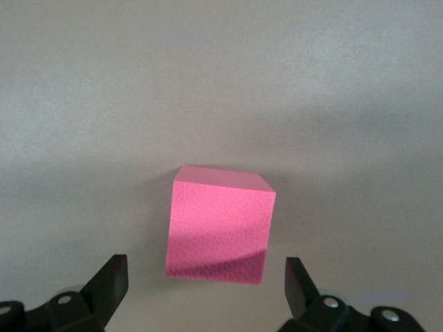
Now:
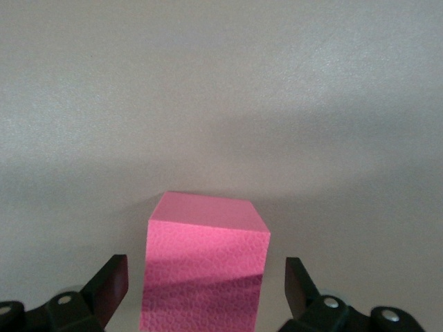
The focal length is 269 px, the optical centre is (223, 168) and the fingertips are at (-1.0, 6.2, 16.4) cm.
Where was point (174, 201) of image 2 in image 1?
[192, 171]
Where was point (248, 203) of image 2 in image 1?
[257, 175]
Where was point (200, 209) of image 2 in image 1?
[215, 177]
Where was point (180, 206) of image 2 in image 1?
[197, 174]
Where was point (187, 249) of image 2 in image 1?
[205, 206]
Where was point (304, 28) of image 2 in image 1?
[306, 18]
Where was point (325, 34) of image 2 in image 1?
[325, 23]
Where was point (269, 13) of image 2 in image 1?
[275, 5]
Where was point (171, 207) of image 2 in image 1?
[190, 174]
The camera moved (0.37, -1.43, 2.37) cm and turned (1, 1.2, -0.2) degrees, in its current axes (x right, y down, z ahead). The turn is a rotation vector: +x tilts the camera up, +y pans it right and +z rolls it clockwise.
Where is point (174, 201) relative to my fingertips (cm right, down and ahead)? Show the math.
In image 1: (192, 171)
Lens distortion: small
Without the rotation = (192, 171) rotated by (-1, -1.2, 0.2) degrees = (186, 176)
Shift in y = 176 - 201 = -25 px
Pixels from centre = 176 - 168 = 8 px
Depth = (focal length × move down - pixels from centre × move ahead) / shift = (269 × (-1.43) - 8 × 2.37) / (-25) = (-384.67 - 18.96) / (-25) = -403.63 / (-25) = 16.1 cm
Right of the camera = (x - centre x) × depth / focal length = (174 - 223) × 16.1 / 269 = -2.9 cm
Down from the camera = (y - centre y) × depth / focal length = (201 - 168) × 16.1 / 269 = 2.0 cm
From the fingertips = (right, down, depth) - fingertips = (-2.9, 2.0, 16.1) - (-1.0, 6.2, 16.4) = (-1.9, -4.2, -0.3) cm
Would the fingertips close on that exact spot? no
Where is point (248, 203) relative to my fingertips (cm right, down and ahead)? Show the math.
In image 1: (257, 175)
Lens distortion: small
Without the rotation = (257, 175) rotated by (-1, -1.2, 0.2) degrees = (251, 180)
Shift in y = 180 - 203 = -23 px
Pixels from centre = 180 - 168 = 12 px
Depth = (focal length × move down - pixels from centre × move ahead) / shift = (269 × (-1.43) - 12 × 2.37) / (-23) = (-384.67 - 28.44) / (-23) = -413.11 / (-23) = 18.0 cm
Right of the camera = (x - centre x) × depth / focal length = (248 - 223) × 18.0 / 269 = 1.7 cm
Down from the camera = (y - centre y) × depth / focal length = (203 - 168) × 18.0 / 269 = 2.3 cm
From the fingertips = (right, down, depth) - fingertips = (1.7, 2.3, 18.0) - (-1.0, 6.2, 16.4) = (2.7, -3.9, 1.6) cm
Would the fingertips close on that exact spot? no
